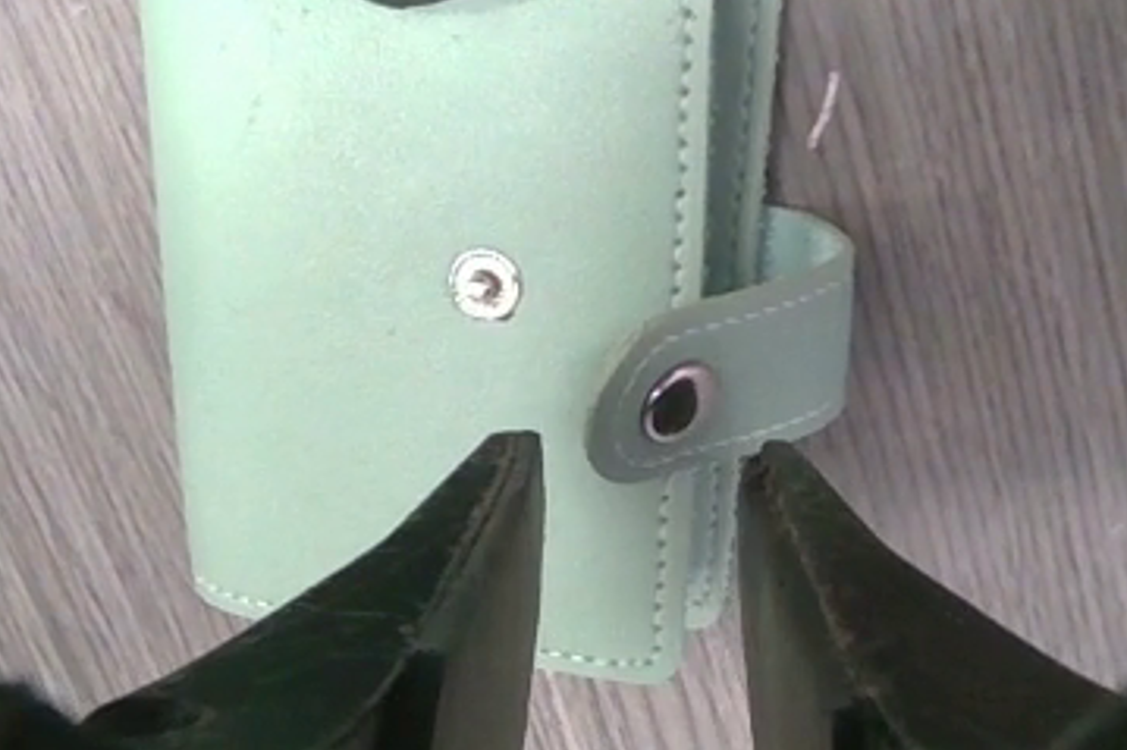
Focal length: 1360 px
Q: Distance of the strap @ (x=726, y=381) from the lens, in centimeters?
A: ~15.3 centimeters
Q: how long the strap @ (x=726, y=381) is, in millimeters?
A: ~38 millimeters
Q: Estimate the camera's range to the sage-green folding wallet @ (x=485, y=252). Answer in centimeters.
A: ~16.3 centimeters
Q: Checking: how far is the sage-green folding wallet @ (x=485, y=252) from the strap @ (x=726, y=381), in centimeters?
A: ~3.4 centimeters
